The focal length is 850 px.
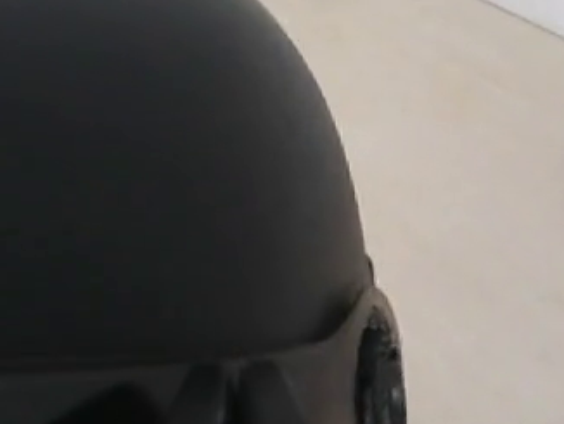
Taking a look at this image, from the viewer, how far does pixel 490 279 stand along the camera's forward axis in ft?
1.747

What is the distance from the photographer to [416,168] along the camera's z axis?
60.7 cm

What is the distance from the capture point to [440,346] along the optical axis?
1.676 ft

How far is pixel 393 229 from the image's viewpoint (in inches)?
22.74

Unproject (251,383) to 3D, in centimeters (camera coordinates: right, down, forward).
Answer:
(-0.4, 2.2, 10.9)

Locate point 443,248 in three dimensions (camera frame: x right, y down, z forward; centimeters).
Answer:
(10.4, 2.3, 55.7)

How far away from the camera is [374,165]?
24.42 inches

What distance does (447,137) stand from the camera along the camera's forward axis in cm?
61.8

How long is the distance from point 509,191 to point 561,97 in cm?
9.2

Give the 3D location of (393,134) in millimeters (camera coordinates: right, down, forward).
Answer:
(82, -58, 636)

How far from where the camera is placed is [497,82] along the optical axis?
2.105ft

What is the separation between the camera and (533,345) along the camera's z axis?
49.7 cm

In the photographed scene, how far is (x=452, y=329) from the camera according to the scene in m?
0.516
